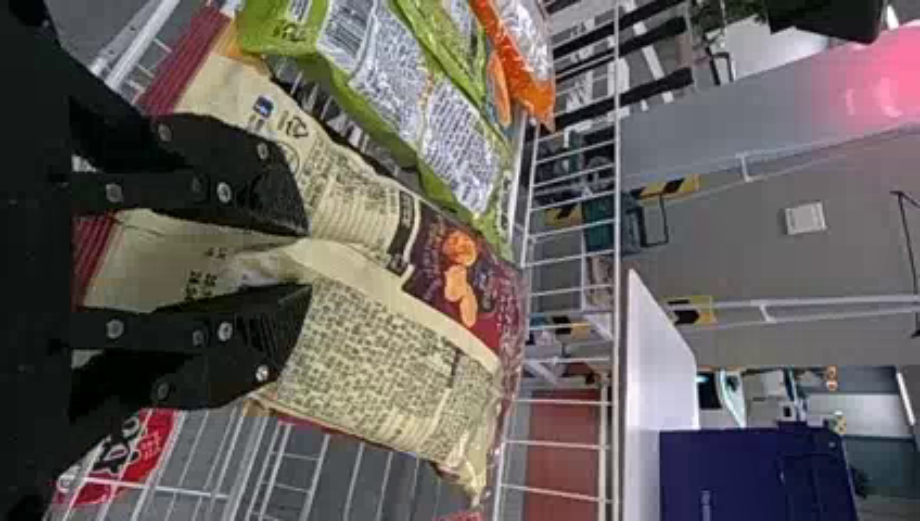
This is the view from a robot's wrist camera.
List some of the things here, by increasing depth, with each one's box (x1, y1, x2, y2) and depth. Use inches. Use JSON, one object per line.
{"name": "orange snack bag", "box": [471, 0, 555, 130], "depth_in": 14.5}
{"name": "dark blue box", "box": [660, 423, 857, 521], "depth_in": 34.2}
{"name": "white table", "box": [623, 271, 699, 521], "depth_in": 46.0}

